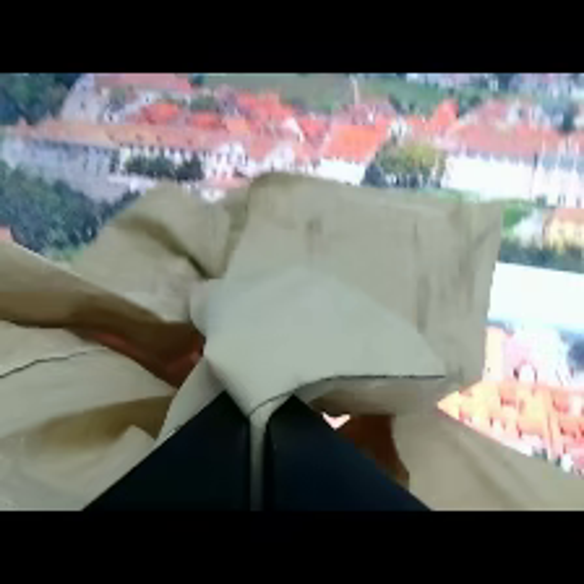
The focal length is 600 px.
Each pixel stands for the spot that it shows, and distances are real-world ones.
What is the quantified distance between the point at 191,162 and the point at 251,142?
72mm

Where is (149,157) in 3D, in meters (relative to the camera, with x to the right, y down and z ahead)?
(-0.120, -0.193, 0.697)

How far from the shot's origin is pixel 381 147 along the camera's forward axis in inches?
25.64

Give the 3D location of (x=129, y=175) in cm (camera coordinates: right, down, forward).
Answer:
(-14.4, -17.1, 69.4)

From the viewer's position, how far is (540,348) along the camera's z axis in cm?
55.7

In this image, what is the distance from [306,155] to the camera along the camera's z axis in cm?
66.3

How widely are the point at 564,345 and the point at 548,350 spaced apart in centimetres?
1.5

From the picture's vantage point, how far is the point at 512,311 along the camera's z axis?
22.51 inches

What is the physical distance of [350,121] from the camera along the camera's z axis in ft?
2.189

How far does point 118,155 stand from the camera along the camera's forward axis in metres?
0.705

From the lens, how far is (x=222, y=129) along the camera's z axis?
692mm

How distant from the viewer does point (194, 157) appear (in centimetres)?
68.7

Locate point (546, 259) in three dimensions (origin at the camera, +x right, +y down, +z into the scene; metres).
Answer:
(0.286, -0.063, 0.584)

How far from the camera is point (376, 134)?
0.657m
